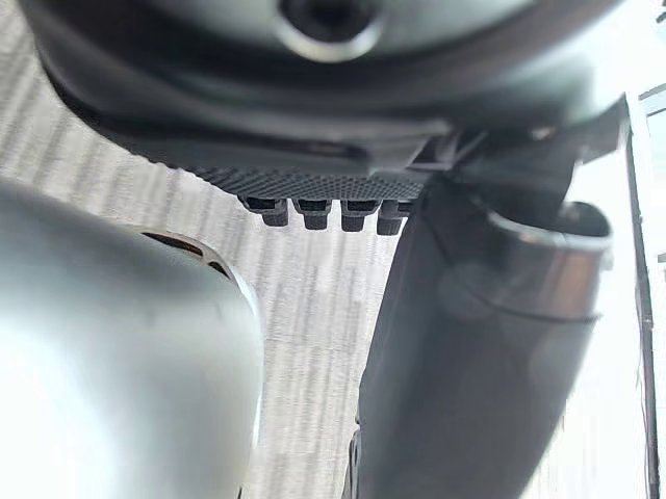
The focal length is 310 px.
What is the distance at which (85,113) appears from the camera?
2.42 inches

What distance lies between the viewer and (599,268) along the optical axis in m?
0.043

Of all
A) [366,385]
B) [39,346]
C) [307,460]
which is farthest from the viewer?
[307,460]

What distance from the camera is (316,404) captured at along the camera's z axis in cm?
67.8

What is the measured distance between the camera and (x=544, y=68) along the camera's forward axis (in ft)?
0.116

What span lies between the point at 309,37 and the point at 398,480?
0.077 meters

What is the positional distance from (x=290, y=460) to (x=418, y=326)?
710 millimetres

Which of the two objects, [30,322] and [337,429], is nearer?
[30,322]

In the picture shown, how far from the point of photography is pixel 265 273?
64.0 cm

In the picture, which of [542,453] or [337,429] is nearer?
[542,453]

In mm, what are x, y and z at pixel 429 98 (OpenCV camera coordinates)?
(10, -21, 39)

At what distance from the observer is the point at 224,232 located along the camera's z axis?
59.8 centimetres

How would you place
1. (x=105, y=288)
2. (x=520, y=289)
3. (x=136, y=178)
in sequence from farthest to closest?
(x=136, y=178) → (x=105, y=288) → (x=520, y=289)

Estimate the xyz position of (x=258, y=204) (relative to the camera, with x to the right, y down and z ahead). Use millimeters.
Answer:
(-32, -22, 113)

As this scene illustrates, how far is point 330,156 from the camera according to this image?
47mm

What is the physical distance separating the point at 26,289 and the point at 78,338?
0.076ft

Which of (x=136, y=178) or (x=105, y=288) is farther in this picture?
(x=136, y=178)

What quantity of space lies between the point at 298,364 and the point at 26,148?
0.579 metres

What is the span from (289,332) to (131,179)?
0.399 meters

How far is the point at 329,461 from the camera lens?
683 mm

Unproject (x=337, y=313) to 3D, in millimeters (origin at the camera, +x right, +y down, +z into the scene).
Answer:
(-21, 112, 726)

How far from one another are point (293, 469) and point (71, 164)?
679 millimetres

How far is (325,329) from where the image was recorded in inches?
27.79
